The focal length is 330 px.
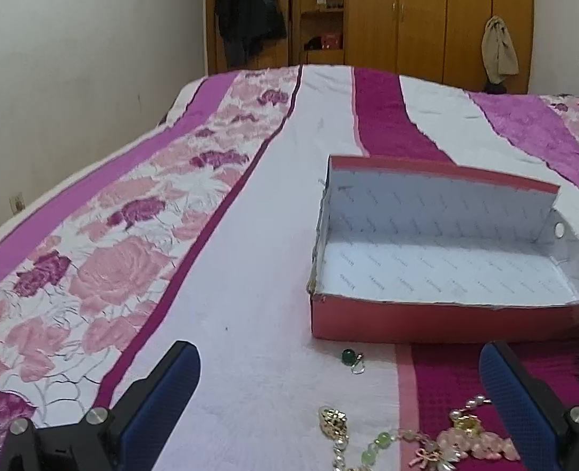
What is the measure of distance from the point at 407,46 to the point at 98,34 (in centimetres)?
217.7

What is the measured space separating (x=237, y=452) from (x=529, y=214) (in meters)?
0.371

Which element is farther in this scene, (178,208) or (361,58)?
(361,58)

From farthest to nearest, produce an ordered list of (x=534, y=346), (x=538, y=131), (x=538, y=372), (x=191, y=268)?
1. (x=538, y=131)
2. (x=191, y=268)
3. (x=534, y=346)
4. (x=538, y=372)

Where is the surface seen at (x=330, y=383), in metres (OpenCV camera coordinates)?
(0.025, 0.096, 0.196)

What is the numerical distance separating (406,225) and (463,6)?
8.558 ft

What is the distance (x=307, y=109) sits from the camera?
941mm

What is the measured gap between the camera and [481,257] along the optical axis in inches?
11.80

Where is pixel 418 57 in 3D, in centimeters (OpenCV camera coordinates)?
(95.4, -141.3, 213.9)

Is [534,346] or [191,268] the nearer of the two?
[534,346]

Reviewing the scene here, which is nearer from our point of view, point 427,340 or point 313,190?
point 427,340

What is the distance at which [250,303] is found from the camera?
0.265 meters

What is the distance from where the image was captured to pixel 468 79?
2.123 m

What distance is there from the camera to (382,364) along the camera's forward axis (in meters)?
0.206

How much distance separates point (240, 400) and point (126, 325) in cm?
12.8

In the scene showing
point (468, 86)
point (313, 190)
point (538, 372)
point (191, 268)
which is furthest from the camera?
point (468, 86)

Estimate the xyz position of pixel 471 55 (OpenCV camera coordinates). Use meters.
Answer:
(1.378, -1.476, 2.015)

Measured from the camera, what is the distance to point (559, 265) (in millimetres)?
272

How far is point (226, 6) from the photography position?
8.114ft

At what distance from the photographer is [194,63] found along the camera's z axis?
2.722 metres

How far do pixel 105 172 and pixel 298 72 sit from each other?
0.841 meters

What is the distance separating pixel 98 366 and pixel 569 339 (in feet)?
1.283

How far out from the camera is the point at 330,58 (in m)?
2.444
